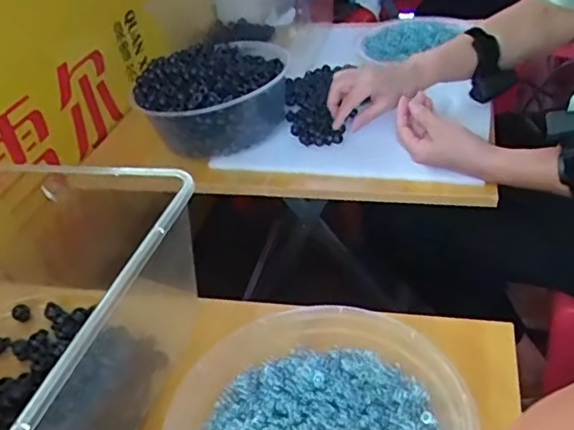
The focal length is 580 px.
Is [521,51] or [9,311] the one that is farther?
[521,51]

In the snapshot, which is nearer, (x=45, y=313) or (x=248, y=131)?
(x=45, y=313)

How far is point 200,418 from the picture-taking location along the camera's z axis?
0.437 m

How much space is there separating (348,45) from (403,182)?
375 mm

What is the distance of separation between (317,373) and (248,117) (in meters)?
0.450

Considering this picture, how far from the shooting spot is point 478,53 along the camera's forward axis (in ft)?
2.667

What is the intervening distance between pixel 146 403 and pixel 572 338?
2.015 feet

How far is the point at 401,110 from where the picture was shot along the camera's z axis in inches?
29.11

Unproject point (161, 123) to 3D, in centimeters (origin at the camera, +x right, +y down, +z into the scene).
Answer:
(-16.9, -12.3, 79.4)

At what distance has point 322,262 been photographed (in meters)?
1.066

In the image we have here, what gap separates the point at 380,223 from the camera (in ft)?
2.527

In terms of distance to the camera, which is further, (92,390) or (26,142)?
(26,142)

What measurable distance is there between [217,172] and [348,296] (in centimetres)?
41.0

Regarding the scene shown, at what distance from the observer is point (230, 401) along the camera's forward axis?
43.6 cm

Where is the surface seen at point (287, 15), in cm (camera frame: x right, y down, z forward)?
(0.2, -41.2, 120.3)

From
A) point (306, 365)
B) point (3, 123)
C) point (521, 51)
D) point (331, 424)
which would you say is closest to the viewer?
point (331, 424)

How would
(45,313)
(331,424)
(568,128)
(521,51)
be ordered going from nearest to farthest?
(331,424), (45,313), (568,128), (521,51)

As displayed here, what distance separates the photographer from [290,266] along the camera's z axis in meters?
1.100

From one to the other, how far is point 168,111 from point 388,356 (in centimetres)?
46.6

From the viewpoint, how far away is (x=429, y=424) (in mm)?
409

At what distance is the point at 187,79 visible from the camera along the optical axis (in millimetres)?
832

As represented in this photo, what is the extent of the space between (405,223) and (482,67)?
0.250m

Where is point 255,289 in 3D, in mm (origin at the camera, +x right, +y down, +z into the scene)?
(-62, 149, 1164)
